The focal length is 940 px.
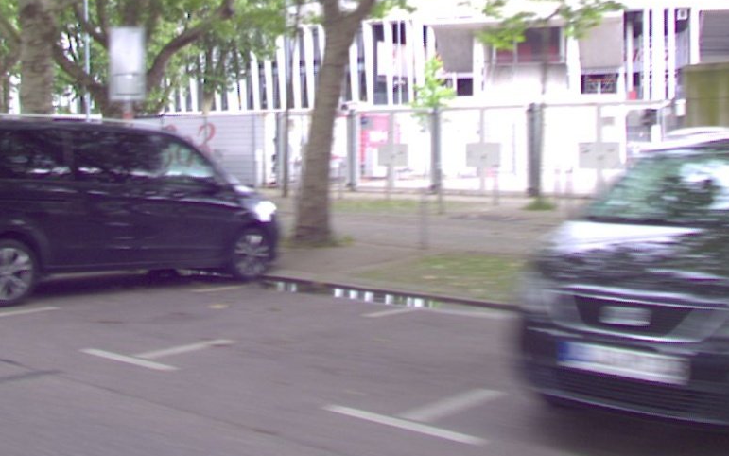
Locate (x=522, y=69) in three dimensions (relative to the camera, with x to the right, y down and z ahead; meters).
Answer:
(12.78, -12.52, 76.56)

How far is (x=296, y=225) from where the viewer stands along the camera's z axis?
14.1 m

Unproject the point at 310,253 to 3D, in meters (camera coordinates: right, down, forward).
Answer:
(-0.79, 0.34, 13.64)

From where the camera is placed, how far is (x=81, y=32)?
27701 mm

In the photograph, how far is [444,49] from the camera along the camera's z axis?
248ft

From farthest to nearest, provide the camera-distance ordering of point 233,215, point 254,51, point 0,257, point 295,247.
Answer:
point 254,51 → point 295,247 → point 233,215 → point 0,257

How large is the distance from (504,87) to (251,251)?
6465 centimetres

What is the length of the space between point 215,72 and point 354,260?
220ft

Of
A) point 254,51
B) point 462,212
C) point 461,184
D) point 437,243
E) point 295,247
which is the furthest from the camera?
point 254,51

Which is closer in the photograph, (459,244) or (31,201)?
(31,201)

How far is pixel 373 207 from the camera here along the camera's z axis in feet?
71.8

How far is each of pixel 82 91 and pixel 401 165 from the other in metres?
9.94

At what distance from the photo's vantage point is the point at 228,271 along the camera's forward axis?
11.8m

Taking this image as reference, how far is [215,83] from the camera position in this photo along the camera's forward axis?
76612 mm

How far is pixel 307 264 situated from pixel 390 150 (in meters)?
16.1

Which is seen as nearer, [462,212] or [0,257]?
[0,257]

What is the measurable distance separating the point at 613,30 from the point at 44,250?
66931 mm

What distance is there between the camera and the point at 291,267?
1284 centimetres

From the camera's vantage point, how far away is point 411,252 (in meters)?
13.9

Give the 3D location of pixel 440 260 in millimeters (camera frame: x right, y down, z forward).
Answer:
(1035, 429, 13237)

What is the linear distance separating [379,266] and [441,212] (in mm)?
7533

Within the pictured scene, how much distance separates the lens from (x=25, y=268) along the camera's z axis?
9.43 m

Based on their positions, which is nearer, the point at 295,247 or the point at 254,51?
the point at 295,247
